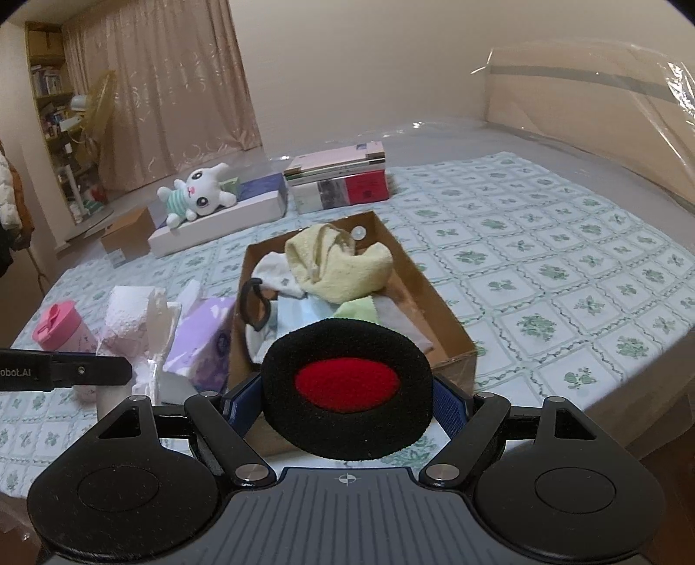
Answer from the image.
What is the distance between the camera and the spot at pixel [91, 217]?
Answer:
Roughly 157.8 centimetres from the viewpoint.
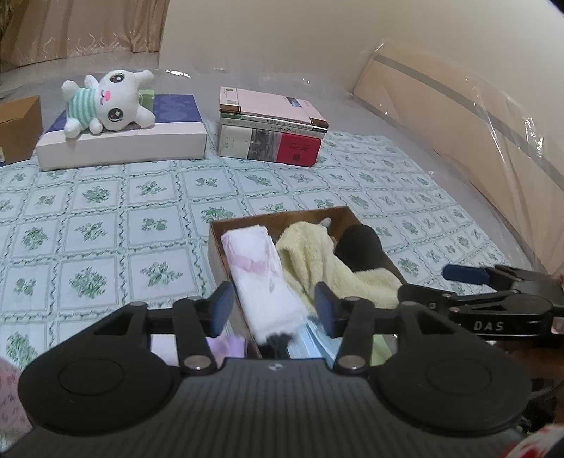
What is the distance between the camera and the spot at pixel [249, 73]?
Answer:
Roughly 122.2 centimetres from the viewpoint.
